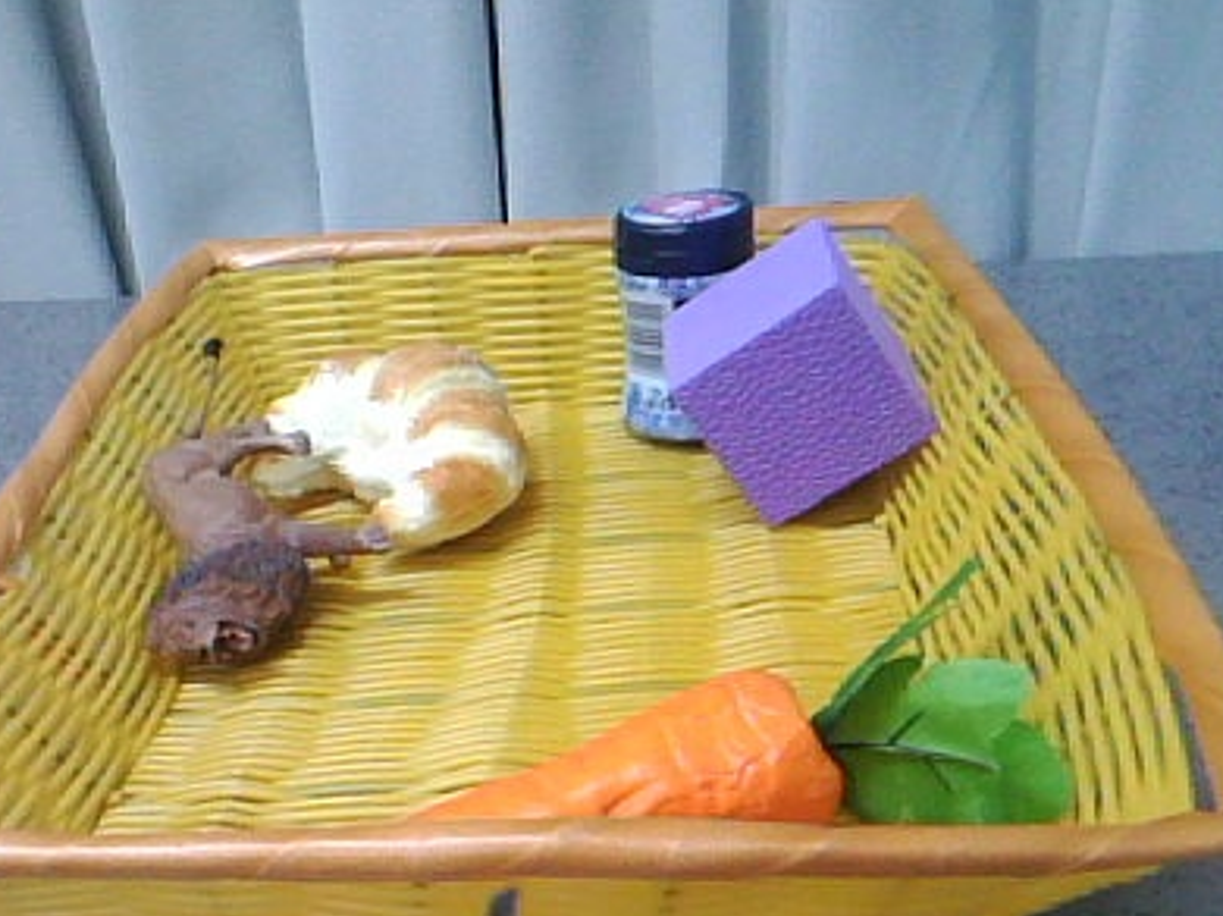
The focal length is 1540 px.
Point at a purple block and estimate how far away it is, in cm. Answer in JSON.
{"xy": [798, 365], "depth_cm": 46.0}
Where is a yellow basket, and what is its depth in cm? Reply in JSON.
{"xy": [396, 861], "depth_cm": 26.9}
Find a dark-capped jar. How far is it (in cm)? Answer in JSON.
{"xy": [672, 293], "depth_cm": 52.1}
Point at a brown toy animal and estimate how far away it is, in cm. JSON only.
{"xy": [224, 553], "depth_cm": 44.9}
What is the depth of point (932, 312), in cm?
50.6
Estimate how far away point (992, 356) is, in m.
0.447
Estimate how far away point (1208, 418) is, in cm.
56.0
